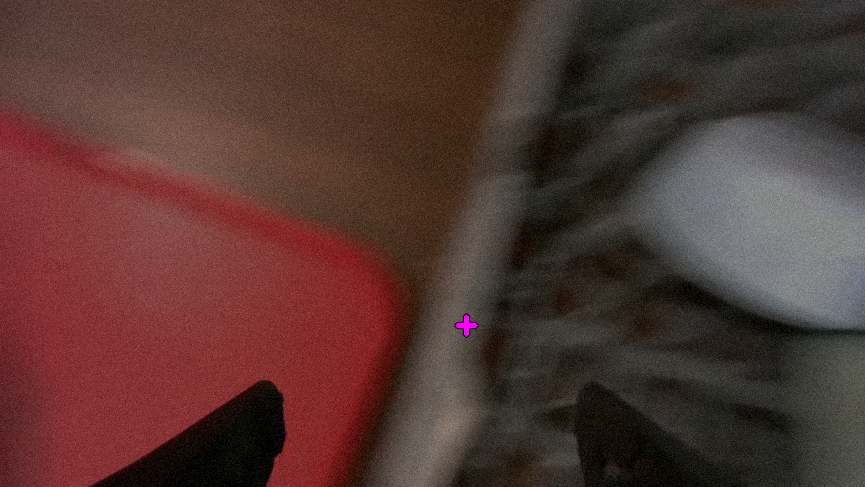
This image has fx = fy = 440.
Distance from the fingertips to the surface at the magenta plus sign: 0.161m.
